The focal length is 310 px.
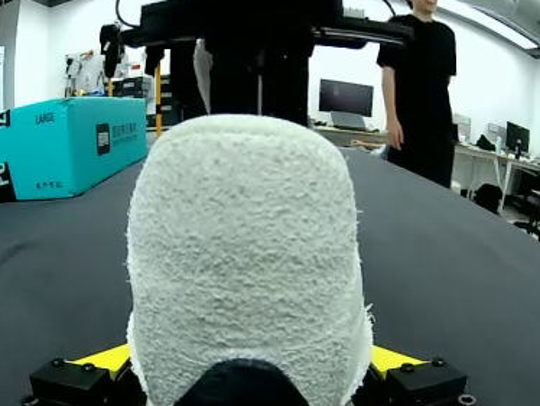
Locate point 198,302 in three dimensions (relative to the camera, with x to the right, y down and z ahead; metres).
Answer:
(-0.015, 0.021, 0.059)

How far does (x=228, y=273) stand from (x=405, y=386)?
0.169ft

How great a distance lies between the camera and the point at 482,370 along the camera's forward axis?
0.124 metres

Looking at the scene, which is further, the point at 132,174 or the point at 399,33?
the point at 132,174

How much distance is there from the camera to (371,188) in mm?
513

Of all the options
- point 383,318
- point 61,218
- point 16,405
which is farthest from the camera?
point 61,218

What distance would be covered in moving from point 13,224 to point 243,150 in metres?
0.398

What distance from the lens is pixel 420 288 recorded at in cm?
21.2

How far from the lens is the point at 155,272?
6.1cm

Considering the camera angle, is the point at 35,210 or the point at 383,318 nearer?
the point at 383,318

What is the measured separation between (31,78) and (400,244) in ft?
12.986

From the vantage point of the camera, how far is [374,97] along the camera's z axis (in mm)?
3148

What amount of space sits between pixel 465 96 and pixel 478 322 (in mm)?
4155

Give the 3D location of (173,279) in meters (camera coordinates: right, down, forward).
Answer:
(-0.020, 0.016, 0.060)

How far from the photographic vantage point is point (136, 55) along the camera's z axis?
2.860m

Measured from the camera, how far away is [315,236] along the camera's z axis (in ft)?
0.208

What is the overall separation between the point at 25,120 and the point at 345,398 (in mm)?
520

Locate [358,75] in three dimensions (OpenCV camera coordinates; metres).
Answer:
(0.997, -1.425, 3.101)

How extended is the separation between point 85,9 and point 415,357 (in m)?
4.202

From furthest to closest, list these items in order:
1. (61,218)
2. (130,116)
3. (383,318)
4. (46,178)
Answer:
(130,116)
(46,178)
(61,218)
(383,318)

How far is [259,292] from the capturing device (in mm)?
60

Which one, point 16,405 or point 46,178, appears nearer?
point 16,405

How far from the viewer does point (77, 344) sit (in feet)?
0.437
